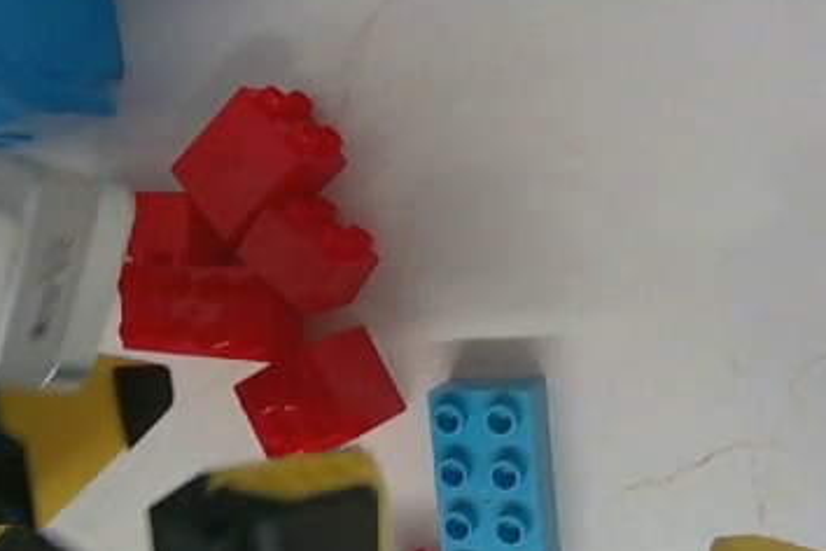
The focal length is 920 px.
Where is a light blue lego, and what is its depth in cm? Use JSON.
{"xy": [491, 428], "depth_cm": 26.4}
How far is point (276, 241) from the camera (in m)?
0.281
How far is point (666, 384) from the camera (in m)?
0.263
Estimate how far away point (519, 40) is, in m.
0.275
